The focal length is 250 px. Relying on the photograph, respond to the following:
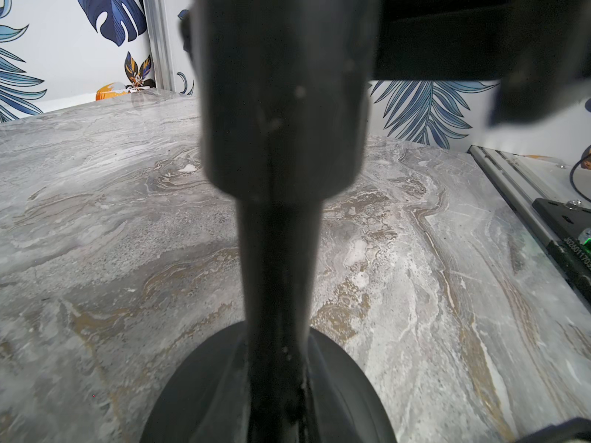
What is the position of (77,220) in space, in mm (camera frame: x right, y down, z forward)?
(-191, -1, 204)

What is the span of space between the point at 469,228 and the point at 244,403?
30.1 cm

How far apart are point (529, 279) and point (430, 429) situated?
0.584 ft

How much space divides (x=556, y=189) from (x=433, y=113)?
8.65 inches

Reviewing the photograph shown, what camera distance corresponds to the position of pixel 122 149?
309 millimetres

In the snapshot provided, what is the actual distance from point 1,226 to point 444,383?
33.8cm

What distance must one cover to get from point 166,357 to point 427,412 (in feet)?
0.47

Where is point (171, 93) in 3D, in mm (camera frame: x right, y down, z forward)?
(-290, -280, 547)

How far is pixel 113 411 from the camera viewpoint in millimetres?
117

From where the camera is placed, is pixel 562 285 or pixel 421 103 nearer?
pixel 562 285

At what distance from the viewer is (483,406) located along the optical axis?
0.15m

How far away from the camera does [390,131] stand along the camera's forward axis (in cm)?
53.4

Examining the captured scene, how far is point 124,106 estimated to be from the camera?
0.44 meters

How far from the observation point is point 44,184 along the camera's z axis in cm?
23.2

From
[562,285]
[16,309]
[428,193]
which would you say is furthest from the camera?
[428,193]

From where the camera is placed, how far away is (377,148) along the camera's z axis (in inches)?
17.21

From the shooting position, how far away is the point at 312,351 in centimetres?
8.4

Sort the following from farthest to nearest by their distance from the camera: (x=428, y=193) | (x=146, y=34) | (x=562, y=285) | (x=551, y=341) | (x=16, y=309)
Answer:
1. (x=146, y=34)
2. (x=428, y=193)
3. (x=562, y=285)
4. (x=551, y=341)
5. (x=16, y=309)

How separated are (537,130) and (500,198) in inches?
9.17

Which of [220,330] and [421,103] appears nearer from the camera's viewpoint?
[220,330]

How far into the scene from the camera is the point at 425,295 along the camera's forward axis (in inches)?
8.05

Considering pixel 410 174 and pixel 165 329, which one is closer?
pixel 165 329

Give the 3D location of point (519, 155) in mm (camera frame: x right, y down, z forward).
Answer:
(426, -120, 500)
